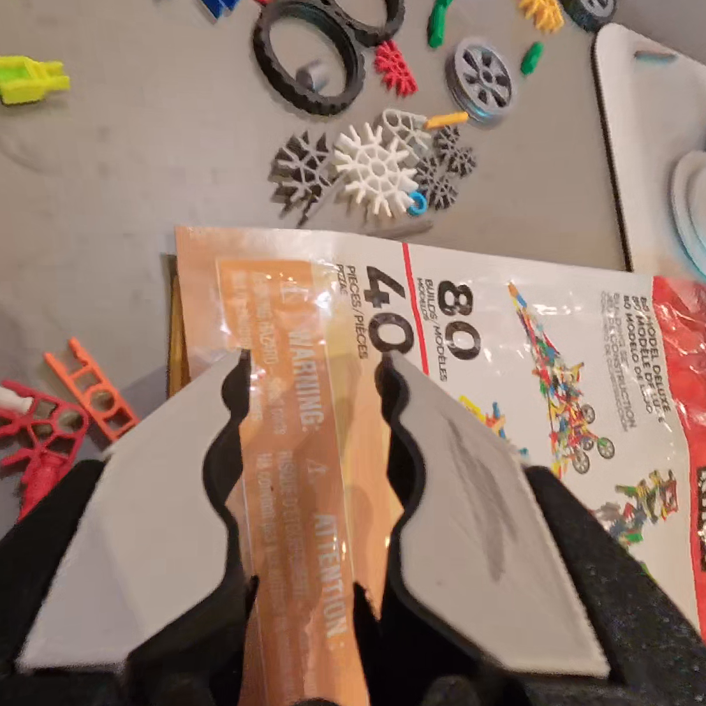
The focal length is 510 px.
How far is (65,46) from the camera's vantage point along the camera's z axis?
165mm

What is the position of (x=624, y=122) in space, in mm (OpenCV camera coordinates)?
(149, -124, 316)

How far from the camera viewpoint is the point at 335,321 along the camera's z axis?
0.173 meters

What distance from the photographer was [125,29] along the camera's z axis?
177 mm

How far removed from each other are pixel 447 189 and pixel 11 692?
223mm

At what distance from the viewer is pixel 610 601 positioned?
2.71 inches

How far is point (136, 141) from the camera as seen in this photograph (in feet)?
0.556

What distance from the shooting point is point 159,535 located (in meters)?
0.074

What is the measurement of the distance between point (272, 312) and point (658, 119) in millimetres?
294

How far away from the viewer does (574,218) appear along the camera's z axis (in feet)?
0.919

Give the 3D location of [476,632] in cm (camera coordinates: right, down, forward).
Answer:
(1.6, 3.6, 6.3)

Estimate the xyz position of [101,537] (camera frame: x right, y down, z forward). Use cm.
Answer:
(-3.9, 2.8, 7.3)

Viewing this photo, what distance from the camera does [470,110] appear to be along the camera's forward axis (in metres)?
0.253

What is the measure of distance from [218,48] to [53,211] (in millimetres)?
88

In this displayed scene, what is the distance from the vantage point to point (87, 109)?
164 mm

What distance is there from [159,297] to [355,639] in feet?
0.401
